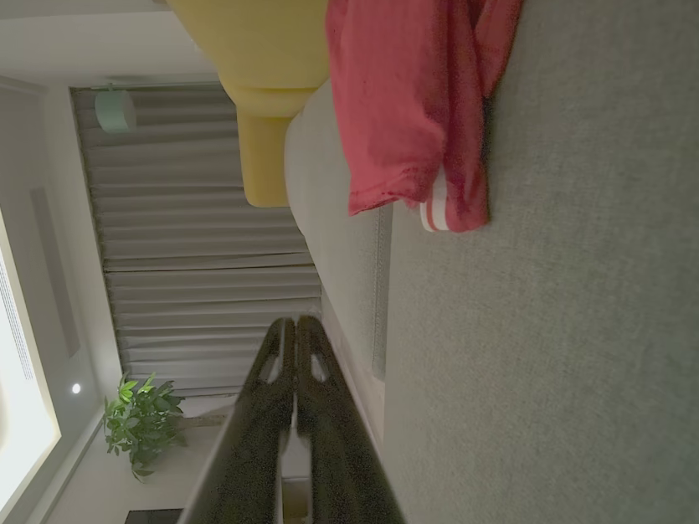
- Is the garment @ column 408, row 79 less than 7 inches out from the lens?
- nope
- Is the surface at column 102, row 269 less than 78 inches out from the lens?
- nope
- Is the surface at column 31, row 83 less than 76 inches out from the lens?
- nope
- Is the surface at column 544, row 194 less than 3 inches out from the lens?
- nope
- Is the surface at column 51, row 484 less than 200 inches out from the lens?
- yep
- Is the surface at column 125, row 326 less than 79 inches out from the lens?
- nope
